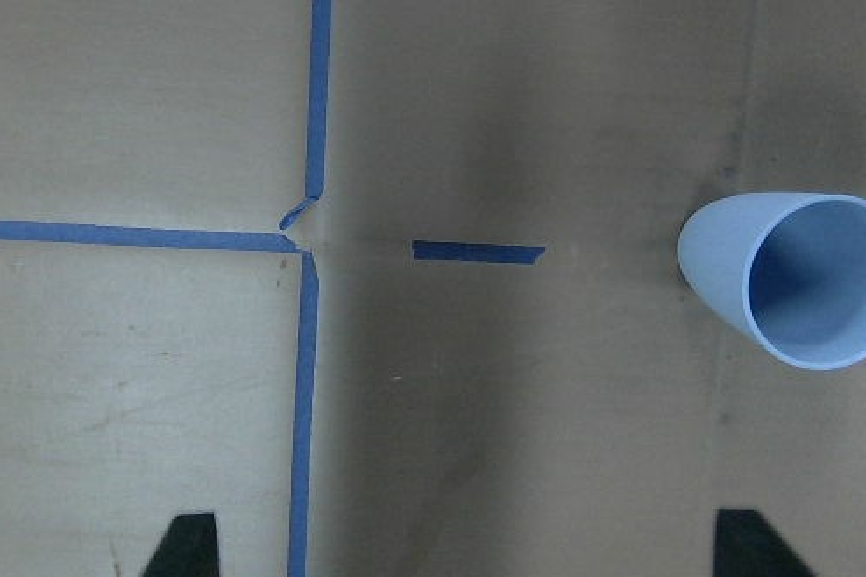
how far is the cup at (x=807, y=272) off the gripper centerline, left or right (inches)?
For the cup at (x=807, y=272): 8 in to the right.
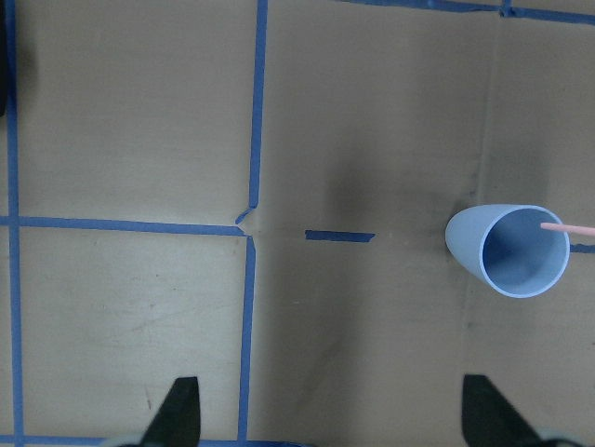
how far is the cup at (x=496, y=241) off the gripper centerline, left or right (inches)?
For the cup at (x=496, y=241): 8 in to the right.
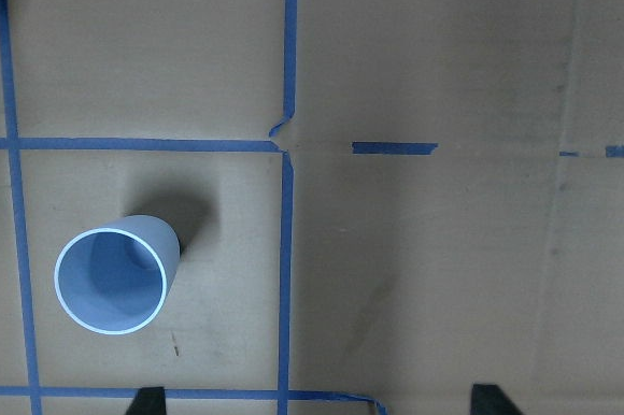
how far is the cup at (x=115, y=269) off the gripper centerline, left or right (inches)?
For the cup at (x=115, y=269): 6 in to the left.
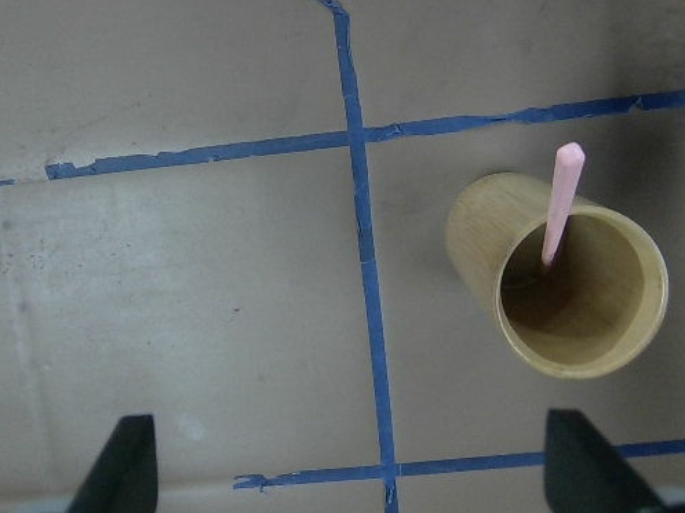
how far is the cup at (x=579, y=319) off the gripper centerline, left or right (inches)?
For the cup at (x=579, y=319): 5 in to the right.
